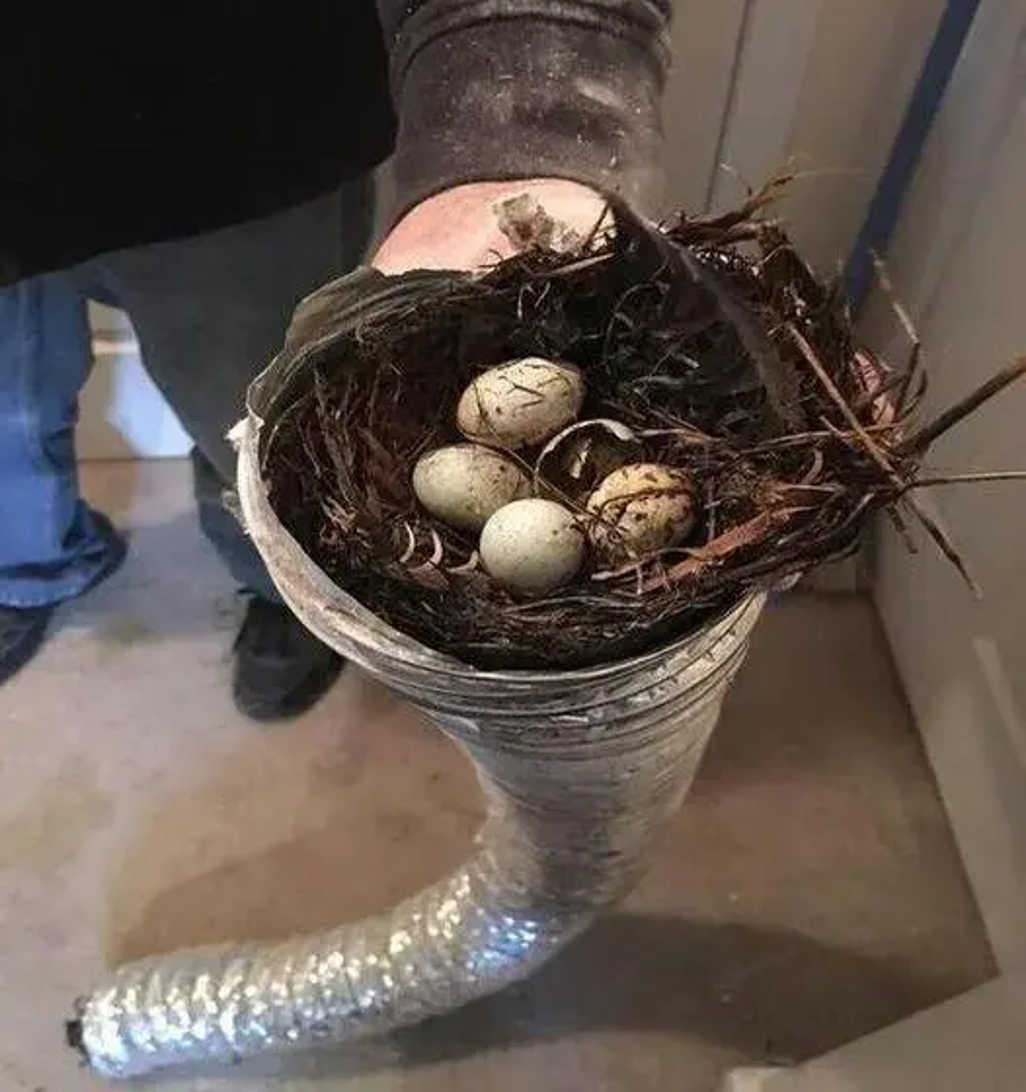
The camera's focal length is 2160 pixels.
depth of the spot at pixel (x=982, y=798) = 39.4 inches
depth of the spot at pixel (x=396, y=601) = 24.3 inches
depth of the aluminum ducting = 32.9 inches
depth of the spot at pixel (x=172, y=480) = 45.6 inches
